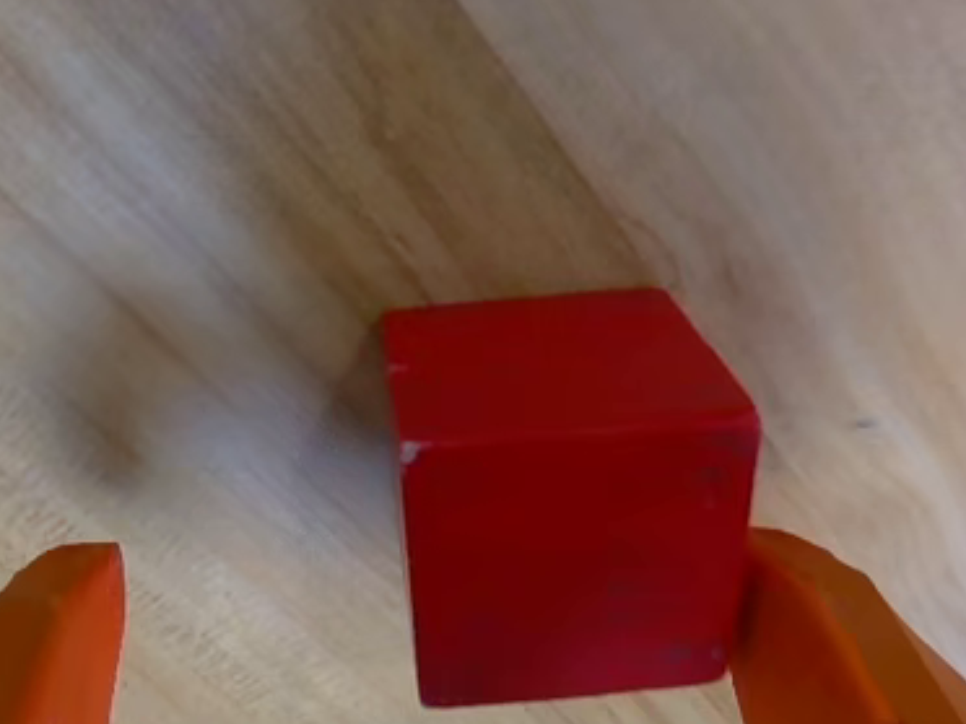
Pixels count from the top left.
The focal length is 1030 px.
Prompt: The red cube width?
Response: 3.7 cm.

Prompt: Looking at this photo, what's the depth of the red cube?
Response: 10.5 cm.

